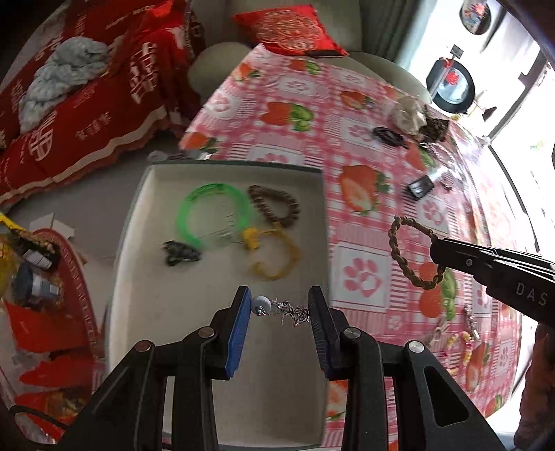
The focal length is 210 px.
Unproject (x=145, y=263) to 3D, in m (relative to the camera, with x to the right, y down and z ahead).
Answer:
(-0.147, 0.028, 0.200)

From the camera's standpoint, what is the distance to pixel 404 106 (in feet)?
1.089

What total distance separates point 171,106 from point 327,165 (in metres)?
0.778

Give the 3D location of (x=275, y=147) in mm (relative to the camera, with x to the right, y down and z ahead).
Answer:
(-7, -125, 281)

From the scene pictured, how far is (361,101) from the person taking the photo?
36.3 centimetres

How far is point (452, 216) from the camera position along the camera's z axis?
275mm

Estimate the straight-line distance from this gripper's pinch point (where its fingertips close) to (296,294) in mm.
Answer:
79

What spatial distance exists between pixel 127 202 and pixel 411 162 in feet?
3.447

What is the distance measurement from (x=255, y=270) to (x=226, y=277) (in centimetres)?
3.0

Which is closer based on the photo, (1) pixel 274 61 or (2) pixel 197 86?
(1) pixel 274 61

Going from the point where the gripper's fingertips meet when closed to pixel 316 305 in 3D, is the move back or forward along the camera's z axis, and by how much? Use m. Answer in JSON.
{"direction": "back", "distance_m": 0.030}

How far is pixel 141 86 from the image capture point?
54.0cm

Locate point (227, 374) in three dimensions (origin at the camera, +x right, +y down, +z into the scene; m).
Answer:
(-0.019, 0.049, 0.064)

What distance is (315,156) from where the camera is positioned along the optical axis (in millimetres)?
281

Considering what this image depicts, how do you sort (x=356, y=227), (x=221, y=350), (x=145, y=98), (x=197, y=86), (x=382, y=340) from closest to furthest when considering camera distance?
1. (x=221, y=350)
2. (x=382, y=340)
3. (x=356, y=227)
4. (x=197, y=86)
5. (x=145, y=98)

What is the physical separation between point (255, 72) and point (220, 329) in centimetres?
49.2

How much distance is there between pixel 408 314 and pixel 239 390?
20.4 centimetres

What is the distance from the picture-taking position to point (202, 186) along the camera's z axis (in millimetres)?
226

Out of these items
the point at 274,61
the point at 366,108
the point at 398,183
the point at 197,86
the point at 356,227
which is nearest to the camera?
the point at 356,227

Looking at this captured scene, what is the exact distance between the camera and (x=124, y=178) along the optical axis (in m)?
0.832

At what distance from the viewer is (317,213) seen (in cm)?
23.5

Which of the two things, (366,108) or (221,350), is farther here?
(366,108)

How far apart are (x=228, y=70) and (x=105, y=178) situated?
0.857 meters

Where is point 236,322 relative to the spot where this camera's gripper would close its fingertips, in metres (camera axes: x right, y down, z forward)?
(-0.019, 0.003, -0.043)

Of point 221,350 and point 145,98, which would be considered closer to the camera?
point 221,350

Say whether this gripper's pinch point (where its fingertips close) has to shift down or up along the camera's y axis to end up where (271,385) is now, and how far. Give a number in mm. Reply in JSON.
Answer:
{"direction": "down", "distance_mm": 105}

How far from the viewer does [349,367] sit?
0.065 m
